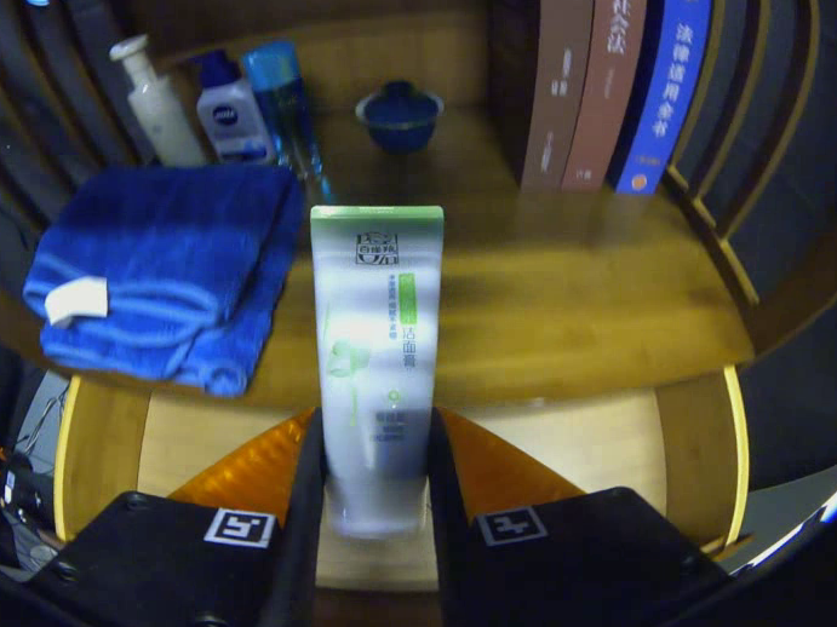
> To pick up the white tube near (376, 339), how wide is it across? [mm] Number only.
33
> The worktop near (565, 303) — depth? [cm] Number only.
20.9
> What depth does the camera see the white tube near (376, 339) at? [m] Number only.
0.109
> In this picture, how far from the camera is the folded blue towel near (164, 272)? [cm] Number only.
18.2
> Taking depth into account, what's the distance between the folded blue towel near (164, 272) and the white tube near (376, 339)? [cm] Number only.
13.2
